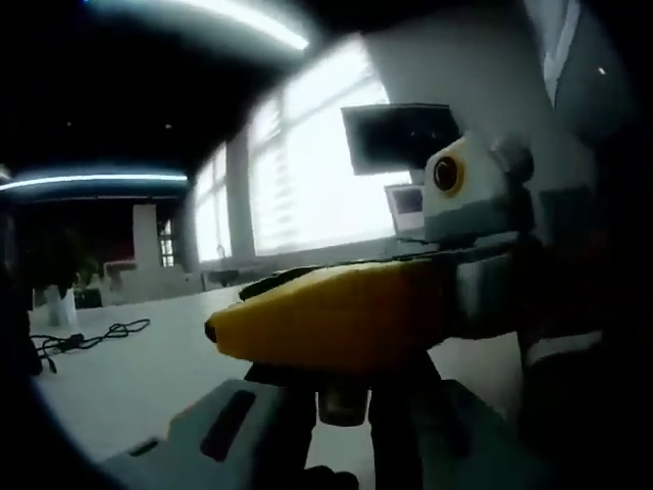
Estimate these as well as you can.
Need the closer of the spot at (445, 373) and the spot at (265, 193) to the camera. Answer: the spot at (445, 373)
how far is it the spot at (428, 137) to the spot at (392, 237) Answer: 2.1 feet
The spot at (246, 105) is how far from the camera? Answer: 8.1 feet
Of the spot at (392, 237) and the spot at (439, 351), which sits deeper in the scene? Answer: the spot at (392, 237)
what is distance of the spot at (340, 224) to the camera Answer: 5.2 feet
